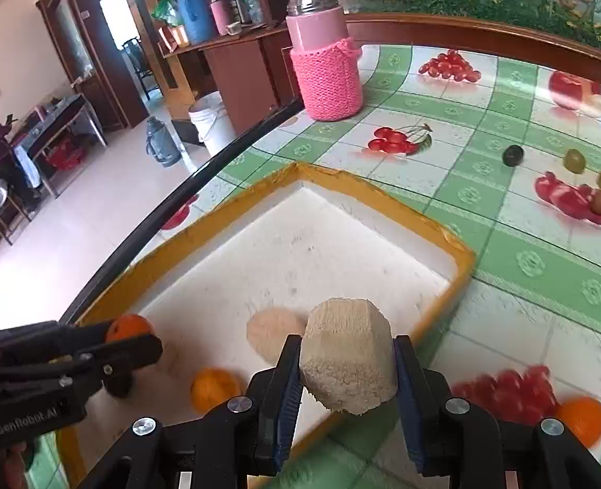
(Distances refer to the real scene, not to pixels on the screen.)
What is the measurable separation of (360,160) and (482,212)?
13.5cm

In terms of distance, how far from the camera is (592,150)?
9.79 inches

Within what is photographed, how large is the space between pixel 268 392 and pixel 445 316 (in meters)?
0.15

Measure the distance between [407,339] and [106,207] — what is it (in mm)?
2477

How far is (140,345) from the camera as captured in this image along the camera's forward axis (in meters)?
0.16

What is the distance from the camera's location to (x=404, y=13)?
0.91m

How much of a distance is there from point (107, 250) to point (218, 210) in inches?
71.61

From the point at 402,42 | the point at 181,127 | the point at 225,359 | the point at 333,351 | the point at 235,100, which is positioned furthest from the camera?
the point at 181,127

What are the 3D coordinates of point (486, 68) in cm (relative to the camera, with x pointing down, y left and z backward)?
(-25.0, -24.7, -34.3)

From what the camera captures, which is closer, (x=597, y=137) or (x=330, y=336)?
(x=330, y=336)

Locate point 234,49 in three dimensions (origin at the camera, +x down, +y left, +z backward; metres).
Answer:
(-0.883, 0.325, -1.253)

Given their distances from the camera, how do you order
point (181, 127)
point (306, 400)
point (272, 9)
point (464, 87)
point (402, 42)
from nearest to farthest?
1. point (306, 400)
2. point (464, 87)
3. point (402, 42)
4. point (272, 9)
5. point (181, 127)

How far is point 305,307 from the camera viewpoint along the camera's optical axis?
22.0 centimetres

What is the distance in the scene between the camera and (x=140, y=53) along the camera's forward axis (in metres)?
3.41

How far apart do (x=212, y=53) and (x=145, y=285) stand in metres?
1.50

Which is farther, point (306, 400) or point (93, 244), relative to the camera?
point (93, 244)

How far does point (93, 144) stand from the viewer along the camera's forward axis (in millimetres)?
3284

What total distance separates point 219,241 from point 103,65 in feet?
11.92

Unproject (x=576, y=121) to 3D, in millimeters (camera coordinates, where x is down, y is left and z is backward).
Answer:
(-164, -338, -272)

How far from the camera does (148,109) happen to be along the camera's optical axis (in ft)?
11.02

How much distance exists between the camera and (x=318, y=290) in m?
0.23

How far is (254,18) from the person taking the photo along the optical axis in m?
1.28
